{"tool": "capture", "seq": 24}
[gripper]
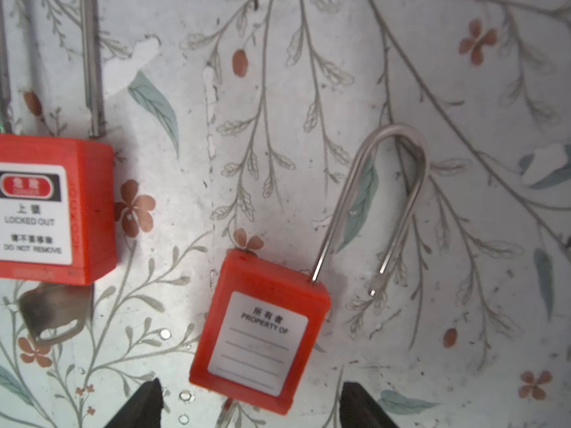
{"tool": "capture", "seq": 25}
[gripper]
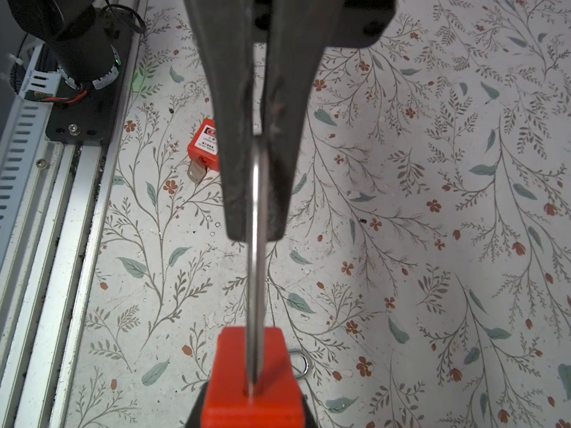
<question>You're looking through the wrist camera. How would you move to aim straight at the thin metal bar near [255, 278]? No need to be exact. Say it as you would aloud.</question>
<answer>Zero inches to the right, two inches up.</answer>
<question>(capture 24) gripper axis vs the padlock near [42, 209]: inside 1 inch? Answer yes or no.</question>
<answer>No.</answer>
